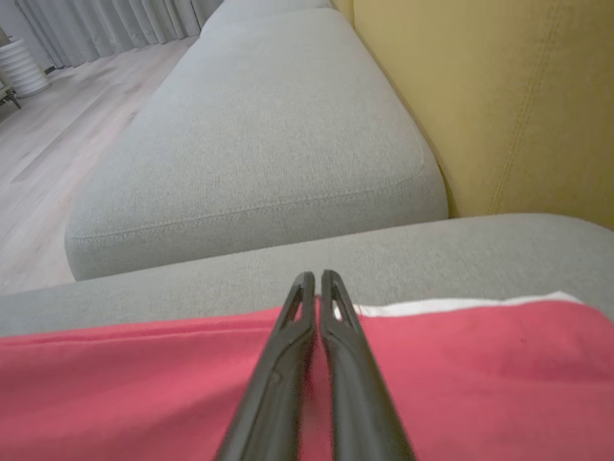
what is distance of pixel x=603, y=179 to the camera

Approximately 31.5 centimeters.

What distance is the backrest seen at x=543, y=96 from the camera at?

Approximately 28.6 centimeters.

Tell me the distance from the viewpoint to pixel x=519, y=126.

Approximately 31.4 centimeters.

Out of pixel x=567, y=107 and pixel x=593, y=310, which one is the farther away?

Pixel x=567, y=107.

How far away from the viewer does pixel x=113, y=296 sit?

Approximately 28.4 centimeters.

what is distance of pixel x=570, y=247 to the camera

Approximately 24.9 centimeters.

